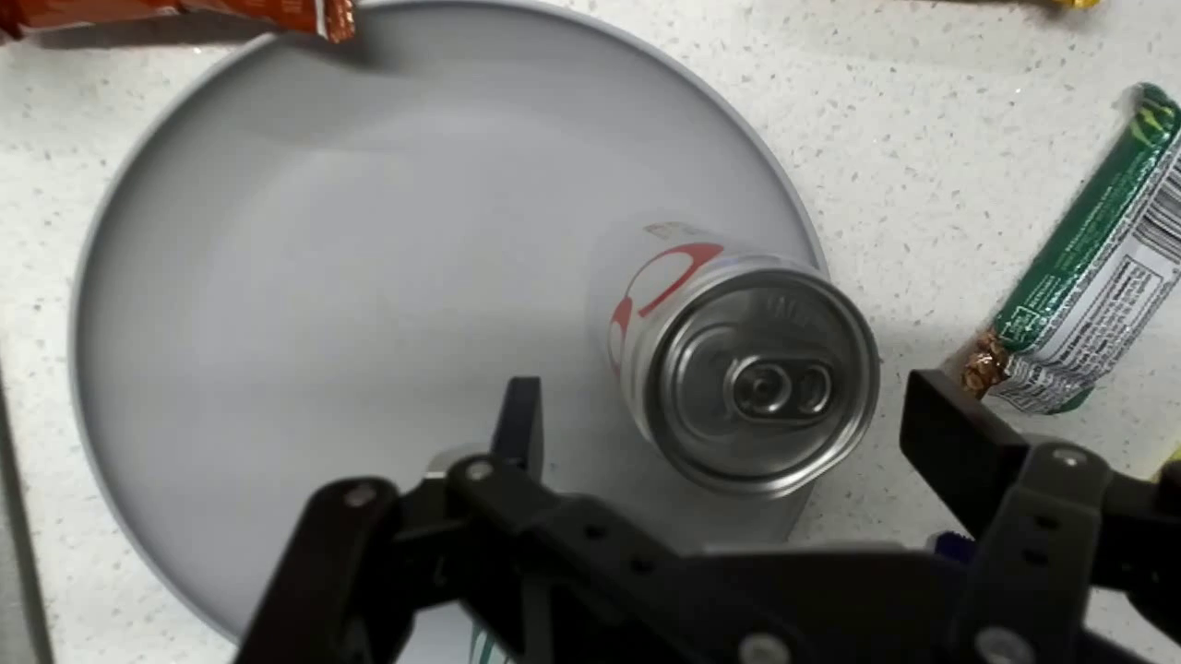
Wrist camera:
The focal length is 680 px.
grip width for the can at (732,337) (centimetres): 5.7
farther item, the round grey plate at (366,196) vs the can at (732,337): round grey plate
